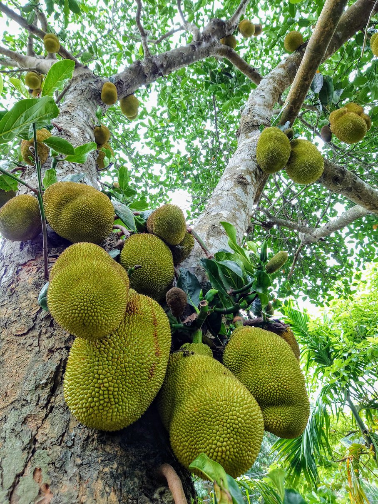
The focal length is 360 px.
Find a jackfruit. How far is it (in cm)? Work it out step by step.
Pixel: (119, 368)
Edge pixels: (82, 422), (160, 307)
Span in the image = sqrt((160 - 82)**2 + (422 - 307)**2) = 139 px
Real span ~ 38.1 cm
Distance from the camera = focal length * real span / span in the image = 360 * 38.1 / 139 = 98.7 cm
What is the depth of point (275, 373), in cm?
121.7
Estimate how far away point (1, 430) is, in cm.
94.2
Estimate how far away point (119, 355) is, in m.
0.99
